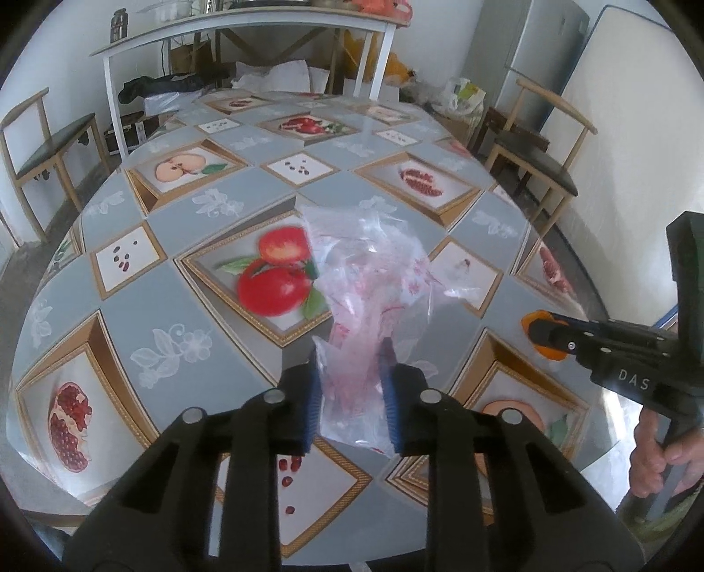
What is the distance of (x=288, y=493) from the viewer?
10.3 cm

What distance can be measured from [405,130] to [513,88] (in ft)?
5.253

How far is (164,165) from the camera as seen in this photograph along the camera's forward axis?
0.837 feet

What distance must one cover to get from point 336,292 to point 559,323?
0.153m

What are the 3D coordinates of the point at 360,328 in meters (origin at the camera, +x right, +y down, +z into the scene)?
(0.003, 0.021, 0.117)

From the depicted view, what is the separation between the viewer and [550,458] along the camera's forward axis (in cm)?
4.5

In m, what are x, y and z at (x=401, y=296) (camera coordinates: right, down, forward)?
(0.022, 0.008, 0.126)

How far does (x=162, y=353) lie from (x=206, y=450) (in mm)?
109

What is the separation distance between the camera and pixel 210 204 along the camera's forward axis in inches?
8.79

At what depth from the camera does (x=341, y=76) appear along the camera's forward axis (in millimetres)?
1325

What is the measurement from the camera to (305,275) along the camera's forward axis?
0.193 meters

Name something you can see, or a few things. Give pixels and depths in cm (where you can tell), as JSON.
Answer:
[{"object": "fruit-patterned table", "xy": [131, 299], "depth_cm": 14.8}, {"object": "crumpled clear plastic bag", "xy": [369, 281]}, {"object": "white shelf table", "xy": [246, 19]}]

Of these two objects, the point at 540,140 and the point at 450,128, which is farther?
the point at 450,128

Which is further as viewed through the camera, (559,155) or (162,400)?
(559,155)

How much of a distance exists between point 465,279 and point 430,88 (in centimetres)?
176.7

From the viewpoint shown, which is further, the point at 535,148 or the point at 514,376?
the point at 535,148

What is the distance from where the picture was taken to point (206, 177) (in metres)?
0.249

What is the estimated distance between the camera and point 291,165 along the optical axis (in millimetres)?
286
